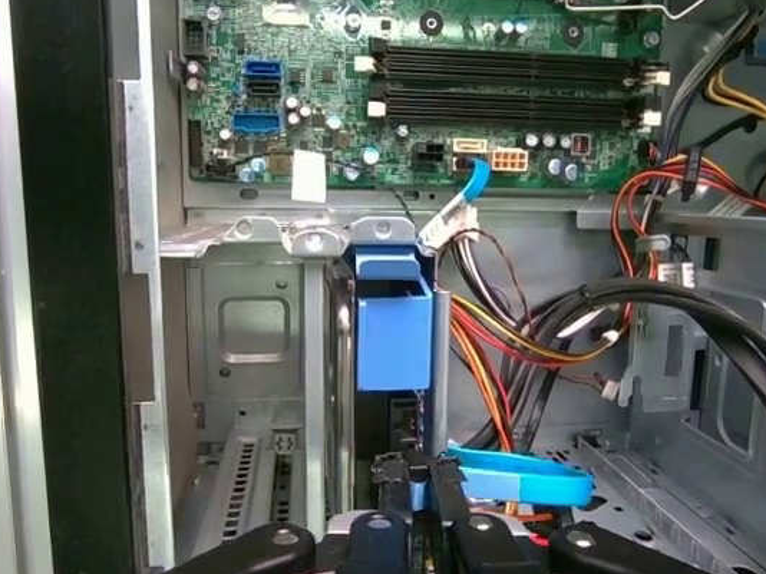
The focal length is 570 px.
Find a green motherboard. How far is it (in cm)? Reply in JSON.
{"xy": [375, 46], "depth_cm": 25.9}
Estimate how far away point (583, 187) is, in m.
0.30
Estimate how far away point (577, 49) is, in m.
0.29
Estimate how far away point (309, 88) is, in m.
0.28
